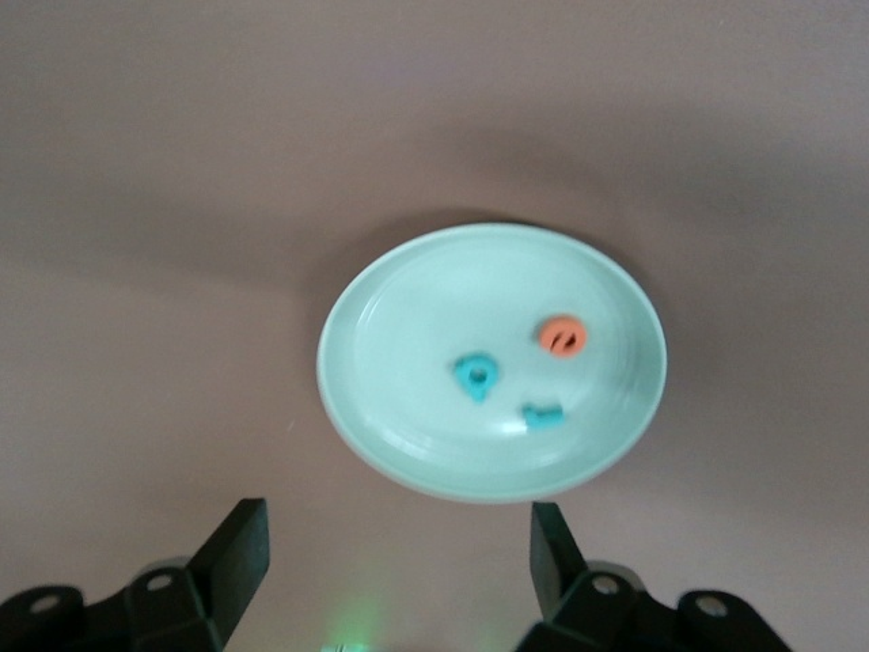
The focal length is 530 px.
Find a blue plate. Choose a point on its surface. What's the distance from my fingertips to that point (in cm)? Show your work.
Where the fingertips would meet: at (403, 519), depth ≈ 16.4 cm
Blue plate: at (459, 295), depth ≈ 29.8 cm
Ahead = object depth − fingertip depth = 29.8 − 16.4 = 13.4 cm
Right of the fingertips ≈ 2.3 cm
Down from the fingertips ≈ -7.8 cm
Distance = √(ahead² + right² + down²) = √(13.4² + 2.3² + (-7.8)²) = 15.7 cm
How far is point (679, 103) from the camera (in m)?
0.240
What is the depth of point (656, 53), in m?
0.230
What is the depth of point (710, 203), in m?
0.264
